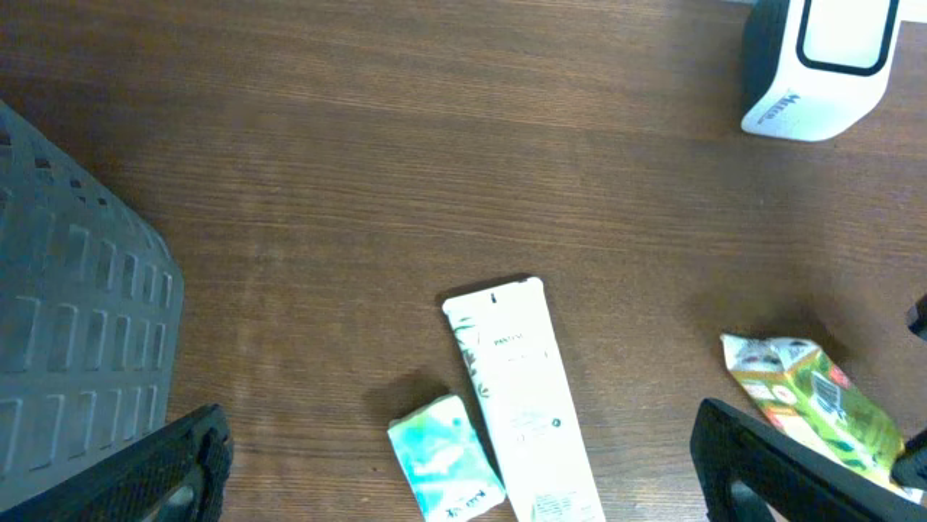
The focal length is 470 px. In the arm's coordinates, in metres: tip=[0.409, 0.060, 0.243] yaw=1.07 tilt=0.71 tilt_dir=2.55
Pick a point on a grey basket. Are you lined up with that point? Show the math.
Grey basket: at (91, 282)
Spot straight below the gripper: (436, 397)
Gap right in the picture ≈ -0.162 m
Gap up in the picture ≈ 0.052 m
Picture right, in the arm's axes = (cos(yaw), sin(yaw)) = (cos(1.07), sin(1.07)) = (0.480, 0.877)
Picture up, in the arm's axes = (-sin(yaw), cos(yaw)) = (-0.877, 0.480)
Move = gap right × picture right + gap up × picture up = -0.162 × (0.480, 0.877) + 0.052 × (-0.877, 0.480) = (-0.123, -0.117) m
Target = tip + move = (0.409, 0.060) + (-0.123, -0.117) = (0.286, -0.057) m
Distance to move = √((-0.123)² + (-0.117)²) = 0.170 m
Lined up (within 0.02 m)? 0.170 ≥ 0.02, so no
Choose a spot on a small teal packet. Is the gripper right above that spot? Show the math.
Small teal packet: at (452, 477)
Spot straight below the gripper: (436, 397)
Gap right in the picture ≈ 0.013 m
Gap up in the picture ≈ -0.050 m
Picture right, in the arm's axes = (cos(yaw), sin(yaw)) = (cos(1.07), sin(1.07)) = (0.480, 0.877)
Picture up, in the arm's axes = (-sin(yaw), cos(yaw)) = (-0.877, 0.480)
Move = gap right × picture right + gap up × picture up = 0.013 × (0.480, 0.877) + (-0.050) × (-0.877, 0.480) = (0.050, -0.013) m
Target = tip + move = (0.409, 0.060) + (0.050, -0.013) = (0.459, 0.047) m
Distance to move = √(0.050² + (-0.013)²) = 0.052 m
Lined up (within 0.02 m)? 0.052 ≥ 0.02, so no
